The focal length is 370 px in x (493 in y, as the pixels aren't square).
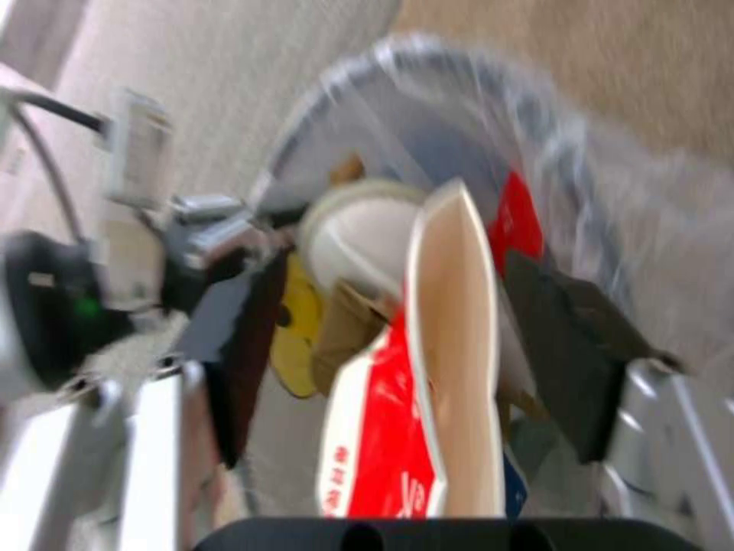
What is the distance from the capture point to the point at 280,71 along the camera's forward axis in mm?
884

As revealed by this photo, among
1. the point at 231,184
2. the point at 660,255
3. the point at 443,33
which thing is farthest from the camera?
the point at 231,184

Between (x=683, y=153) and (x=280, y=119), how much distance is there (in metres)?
0.722

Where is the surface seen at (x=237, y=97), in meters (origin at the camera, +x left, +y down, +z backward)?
(0.331, -0.335, -0.936)

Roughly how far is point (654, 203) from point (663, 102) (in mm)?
91

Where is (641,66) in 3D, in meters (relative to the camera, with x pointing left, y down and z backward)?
(-0.320, -0.182, -0.430)

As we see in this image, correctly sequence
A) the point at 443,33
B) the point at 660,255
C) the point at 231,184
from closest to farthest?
1. the point at 660,255
2. the point at 443,33
3. the point at 231,184

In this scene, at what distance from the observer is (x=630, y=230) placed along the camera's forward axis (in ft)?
1.317

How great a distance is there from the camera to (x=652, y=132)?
0.409 metres

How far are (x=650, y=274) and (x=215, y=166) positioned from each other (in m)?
0.882

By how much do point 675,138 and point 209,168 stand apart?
0.903 meters

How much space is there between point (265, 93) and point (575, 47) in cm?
67.6

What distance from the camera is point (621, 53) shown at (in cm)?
44.6

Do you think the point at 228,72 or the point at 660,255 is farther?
the point at 228,72

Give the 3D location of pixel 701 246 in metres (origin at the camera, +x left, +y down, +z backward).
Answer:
(-0.331, -0.020, -0.363)

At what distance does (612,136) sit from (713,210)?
115mm

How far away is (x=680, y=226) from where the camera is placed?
1.236 ft

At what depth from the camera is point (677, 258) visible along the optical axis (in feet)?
1.221

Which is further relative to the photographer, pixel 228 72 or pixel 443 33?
pixel 228 72

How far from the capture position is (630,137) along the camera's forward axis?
0.421 meters

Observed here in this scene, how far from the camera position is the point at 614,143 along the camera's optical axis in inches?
16.92

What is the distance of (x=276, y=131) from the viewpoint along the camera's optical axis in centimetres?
84.2
